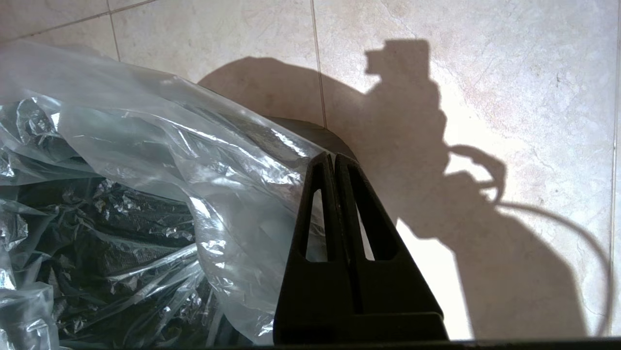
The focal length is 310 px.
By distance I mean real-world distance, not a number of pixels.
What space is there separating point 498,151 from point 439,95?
0.294 feet

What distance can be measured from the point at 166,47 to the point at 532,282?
1.834ft

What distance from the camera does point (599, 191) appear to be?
0.322 meters

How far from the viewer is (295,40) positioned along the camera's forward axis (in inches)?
15.17

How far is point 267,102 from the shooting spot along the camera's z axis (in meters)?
0.412

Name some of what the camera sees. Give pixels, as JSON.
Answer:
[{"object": "dark bin wall", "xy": [311, 131]}]

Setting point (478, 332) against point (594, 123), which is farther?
point (478, 332)

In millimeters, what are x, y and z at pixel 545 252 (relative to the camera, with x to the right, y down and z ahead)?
(265, 85, 348)

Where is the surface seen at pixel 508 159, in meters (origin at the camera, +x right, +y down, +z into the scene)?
(0.217, -0.019, 0.341)

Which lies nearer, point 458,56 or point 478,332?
point 458,56

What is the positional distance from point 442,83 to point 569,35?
12.3 cm

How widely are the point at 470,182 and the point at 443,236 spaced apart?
0.237 feet

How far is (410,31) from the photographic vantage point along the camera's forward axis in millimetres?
345

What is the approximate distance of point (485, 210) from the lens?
0.358 m

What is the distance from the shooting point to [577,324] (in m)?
0.352

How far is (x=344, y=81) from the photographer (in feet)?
1.237

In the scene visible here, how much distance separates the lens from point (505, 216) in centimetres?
35.3
